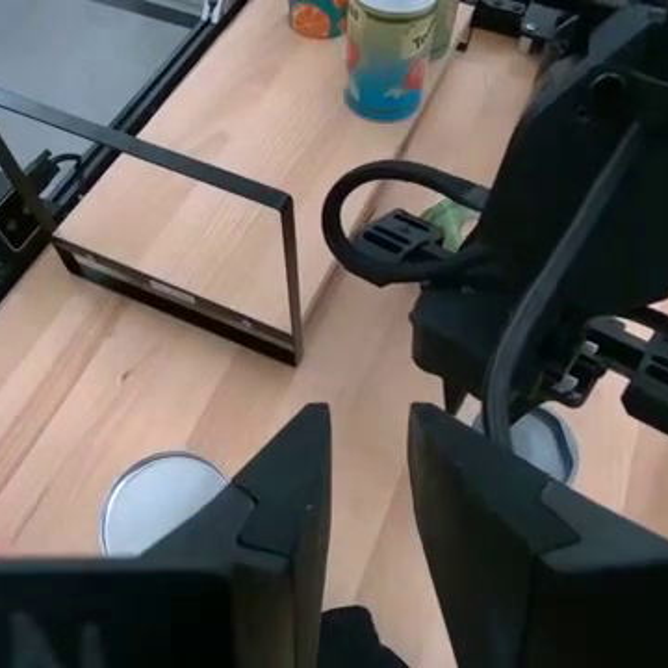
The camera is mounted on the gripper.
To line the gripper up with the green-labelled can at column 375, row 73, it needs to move 3.4 centimetres right.
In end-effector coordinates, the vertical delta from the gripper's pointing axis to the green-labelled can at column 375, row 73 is 8.1 centimetres up.
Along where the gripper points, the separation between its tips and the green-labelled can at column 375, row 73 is 40.5 centimetres.
